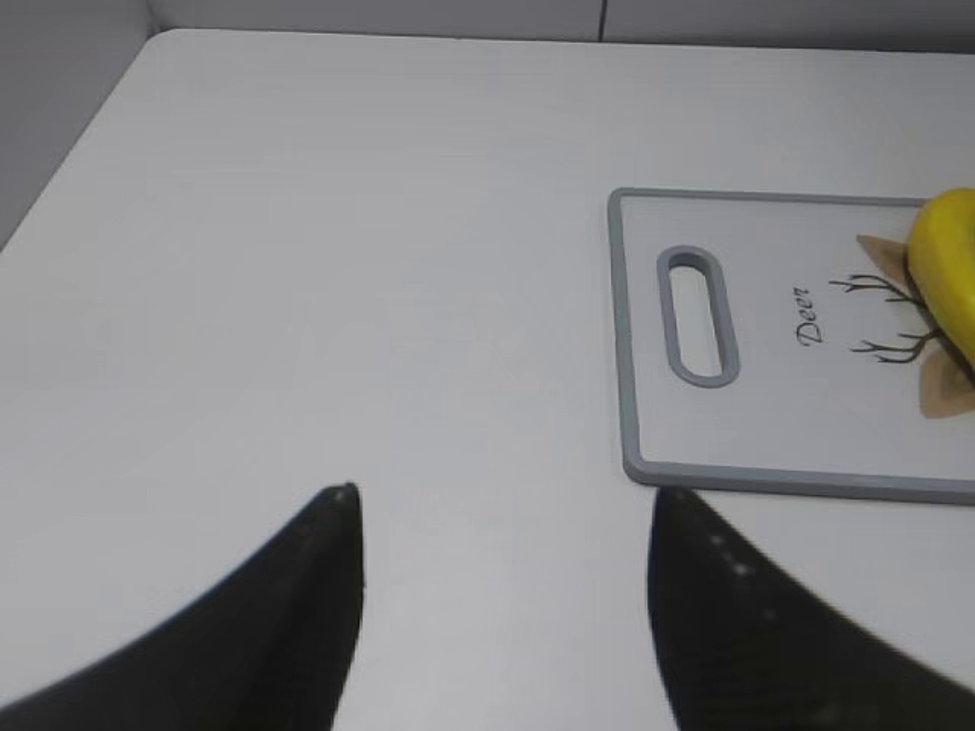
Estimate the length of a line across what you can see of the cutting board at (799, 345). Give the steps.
True size ≈ 18.4 cm
Edges: (618, 338), (947, 351)
Size in pixels = √((947 − 618)² + (351 − 338)²) = 329 px
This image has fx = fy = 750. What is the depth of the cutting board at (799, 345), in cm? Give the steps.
Depth = focal length × true size ÷ size in pixels = 750 × 18.4 ÷ 329 = 41.9 cm
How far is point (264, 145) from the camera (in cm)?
54.9
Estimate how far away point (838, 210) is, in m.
0.504
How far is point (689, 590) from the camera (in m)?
0.098
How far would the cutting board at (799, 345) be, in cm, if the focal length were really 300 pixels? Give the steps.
Depth = focal length × true size ÷ size in pixels = 300 × 18.4 ÷ 329 = 16.8 cm
